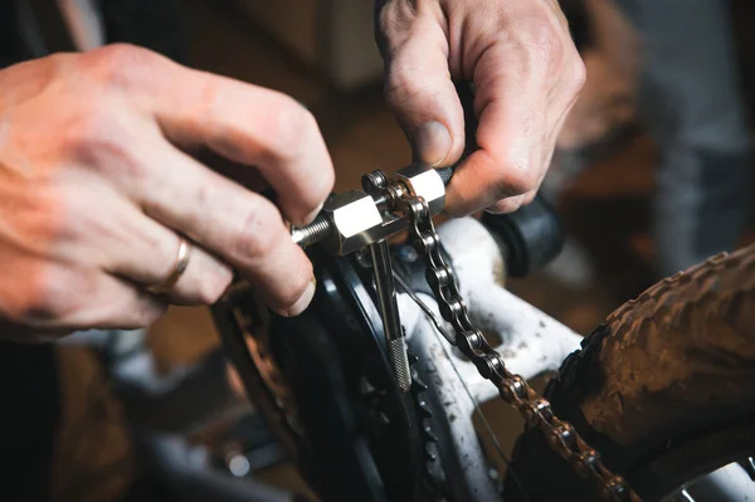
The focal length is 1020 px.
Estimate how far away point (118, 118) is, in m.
0.312
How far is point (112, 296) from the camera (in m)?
0.339
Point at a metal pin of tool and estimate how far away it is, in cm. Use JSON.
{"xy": [390, 313], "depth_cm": 37.0}
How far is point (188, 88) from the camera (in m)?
0.316
